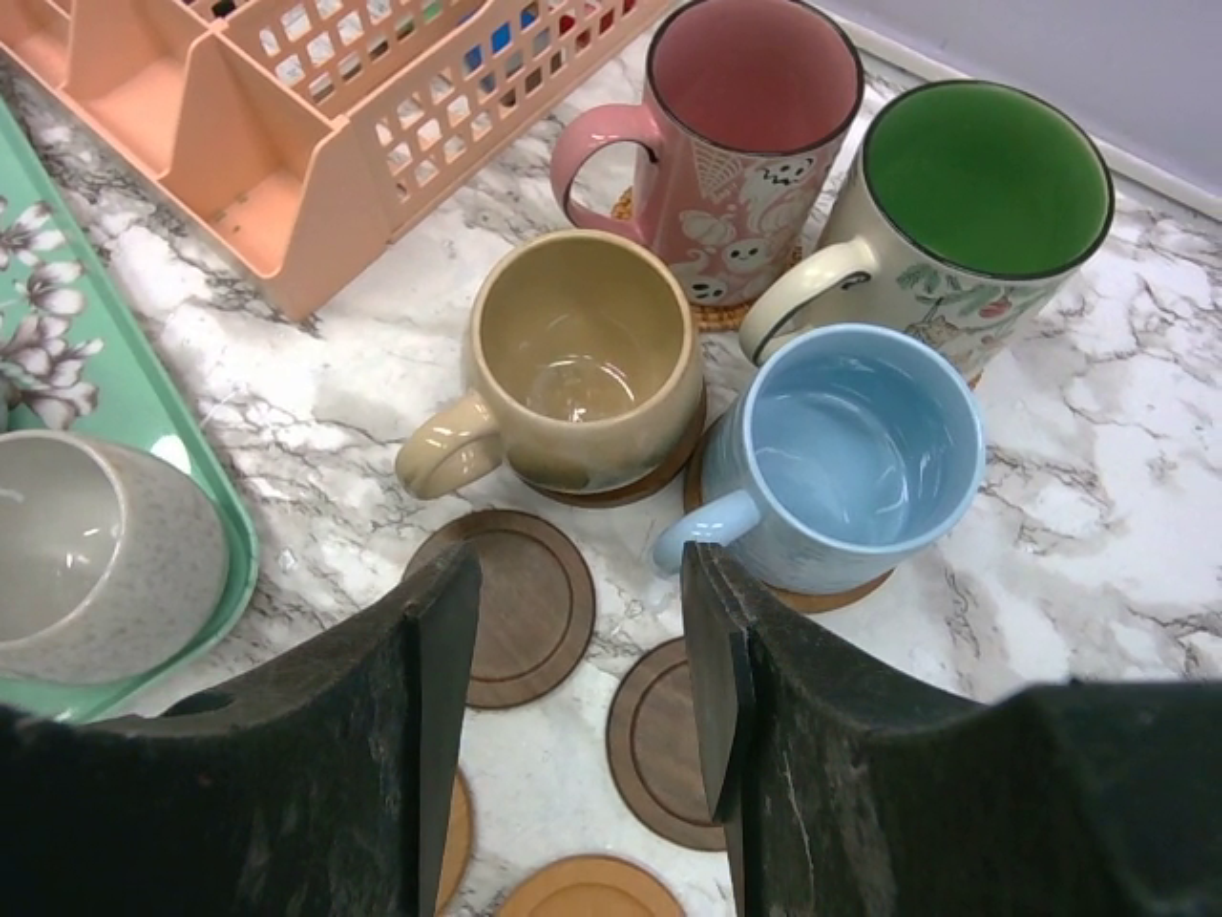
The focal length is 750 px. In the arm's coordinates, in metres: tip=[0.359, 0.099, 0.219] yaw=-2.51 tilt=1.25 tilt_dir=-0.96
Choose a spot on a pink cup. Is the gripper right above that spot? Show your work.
Pink cup: pixel (745, 115)
Where the gripper would land: (572, 663)
Gap right in the image: about 0.073 m
Gap up in the image: about 0.224 m
Image right, in the arm's axes = (cos(yaw), sin(yaw)) = (cos(-2.51), sin(-2.51)) = (-0.807, -0.590)
Image up, in the arm's axes = (-sin(yaw), cos(yaw)) = (0.590, -0.807)
Move = gap right * image right + gap up * image up = 0.073 * (-0.807, -0.590) + 0.224 * (0.590, -0.807) = (0.073, -0.224) m
New position = tip + move = (0.359, 0.099) + (0.073, -0.224) = (0.432, -0.125) m
Distance to move = sqrt(0.073^2 + (-0.224)^2) = 0.236 m
Lined up (within 0.02 m)? 0.236 >= 0.02, so no
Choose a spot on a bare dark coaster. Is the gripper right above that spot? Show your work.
Bare dark coaster: pixel (537, 597)
Where the gripper would land: (572, 663)
Gap right in the image: about -0.017 m
Gap up in the image: about 0.030 m
Image right, in the arm's axes = (cos(yaw), sin(yaw)) = (cos(-2.51), sin(-2.51)) = (-0.807, -0.590)
Image up, in the arm's axes = (-sin(yaw), cos(yaw)) = (0.590, -0.807)
Move = gap right * image right + gap up * image up = -0.017 * (-0.807, -0.590) + 0.030 * (0.590, -0.807) = (0.031, -0.014) m
New position = tip + move = (0.359, 0.099) + (0.031, -0.014) = (0.390, 0.085) m
Distance to move = sqrt(0.031^2 + (-0.014)^2) = 0.034 m
Lined up (within 0.02 m)? 0.034 >= 0.02, so no
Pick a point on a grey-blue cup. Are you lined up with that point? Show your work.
Grey-blue cup: pixel (846, 459)
Where the gripper would land: (572, 663)
Gap right in the image: about 0.130 m
Gap up in the image: about 0.092 m
Image right, in the arm's axes = (cos(yaw), sin(yaw)) = (cos(-2.51), sin(-2.51)) = (-0.807, -0.590)
Image up, in the arm's axes = (-sin(yaw), cos(yaw)) = (0.590, -0.807)
Move = gap right * image right + gap up * image up = 0.130 * (-0.807, -0.590) + 0.092 * (0.590, -0.807) = (-0.051, -0.151) m
New position = tip + move = (0.359, 0.099) + (-0.051, -0.151) = (0.308, -0.052) m
Distance to move = sqrt((-0.051)^2 + (-0.151)^2) = 0.159 m
Lined up (within 0.02 m)? 0.159 >= 0.02, so no
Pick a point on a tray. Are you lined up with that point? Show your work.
Tray: pixel (79, 358)
Where the gripper would land: (572, 663)
Gap right in the image: about -0.248 m
Gap up in the image: about 0.148 m
Image right, in the arm's axes = (cos(yaw), sin(yaw)) = (cos(-2.51), sin(-2.51)) = (-0.807, -0.590)
Image up, in the arm's axes = (-sin(yaw), cos(yaw)) = (0.590, -0.807)
Move = gap right * image right + gap up * image up = -0.248 * (-0.807, -0.590) + 0.148 * (0.590, -0.807) = (0.287, 0.027) m
New position = tip + move = (0.359, 0.099) + (0.287, 0.027) = (0.646, 0.126) m
Distance to move = sqrt(0.287^2 + 0.027^2) = 0.288 m
Lined up (within 0.02 m)? 0.288 >= 0.02, so no
